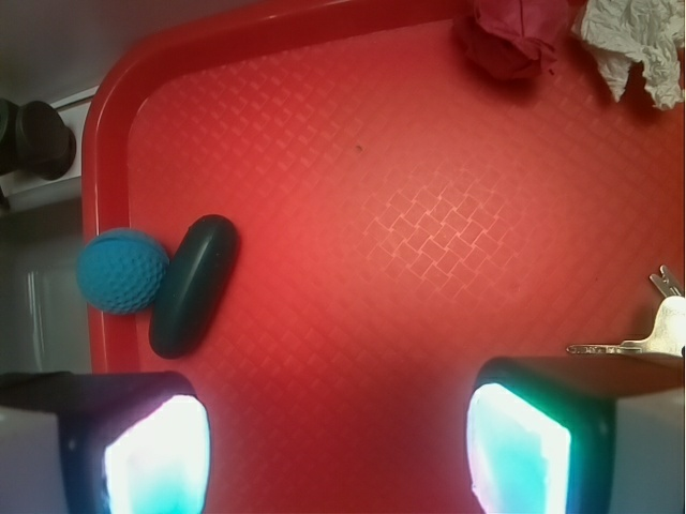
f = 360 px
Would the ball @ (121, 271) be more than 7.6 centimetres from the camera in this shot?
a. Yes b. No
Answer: a
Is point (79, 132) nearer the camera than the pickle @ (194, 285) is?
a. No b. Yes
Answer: a
